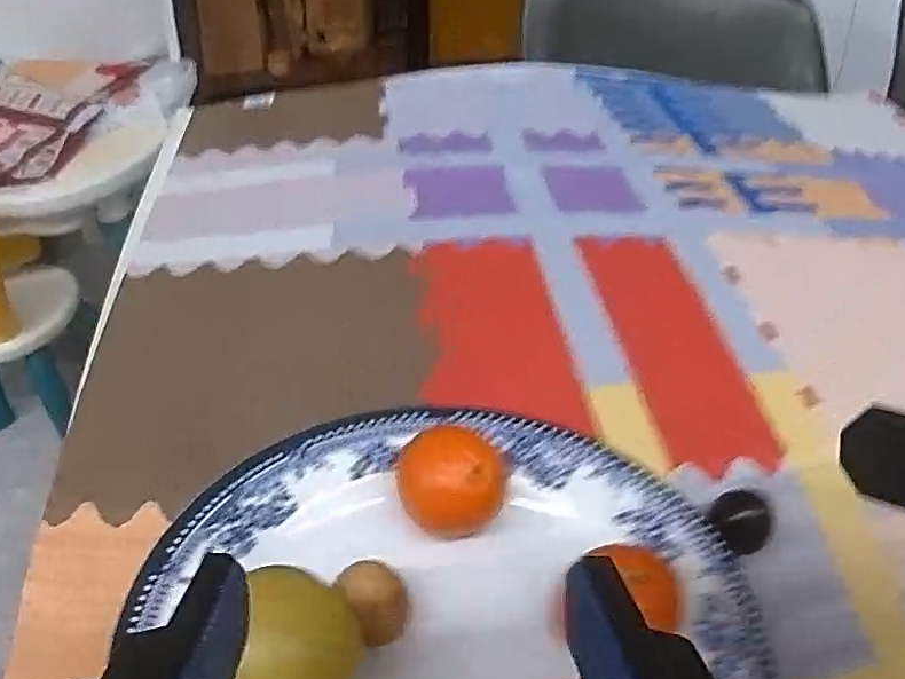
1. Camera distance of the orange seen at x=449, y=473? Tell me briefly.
The z-distance from the camera to the orange seen at x=449, y=473 is 23.7 cm.
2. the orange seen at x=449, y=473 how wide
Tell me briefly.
The true width of the orange seen at x=449, y=473 is 3.9 cm.
